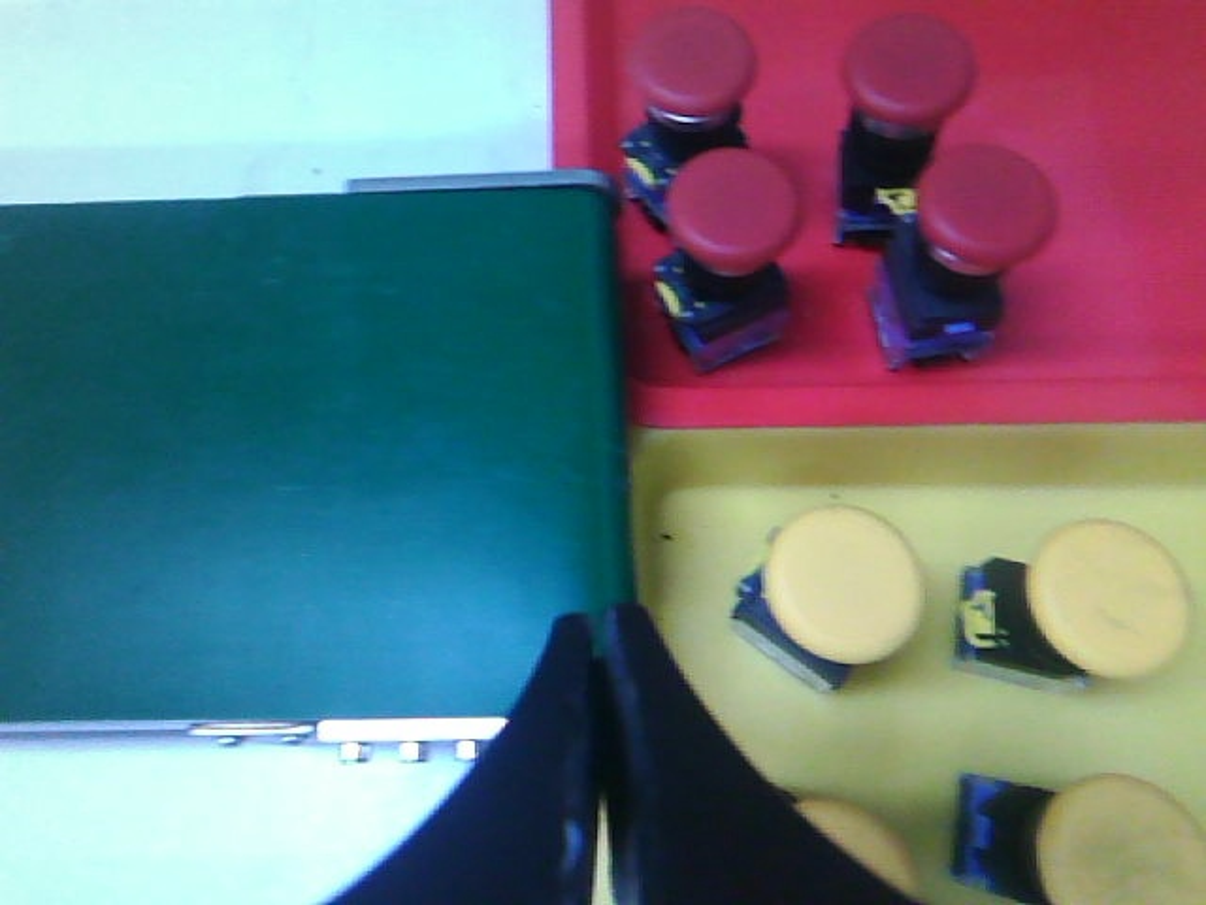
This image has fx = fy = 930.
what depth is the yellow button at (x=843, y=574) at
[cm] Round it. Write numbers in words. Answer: twenty-three centimetres
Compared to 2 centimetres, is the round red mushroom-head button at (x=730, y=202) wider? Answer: yes
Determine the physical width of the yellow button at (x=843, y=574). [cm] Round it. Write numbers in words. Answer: four centimetres
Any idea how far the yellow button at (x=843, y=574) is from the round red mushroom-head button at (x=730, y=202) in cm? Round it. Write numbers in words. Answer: eleven centimetres
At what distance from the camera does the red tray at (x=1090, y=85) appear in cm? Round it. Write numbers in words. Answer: thirty-six centimetres
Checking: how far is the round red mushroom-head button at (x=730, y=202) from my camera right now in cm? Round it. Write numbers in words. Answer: twenty-six centimetres
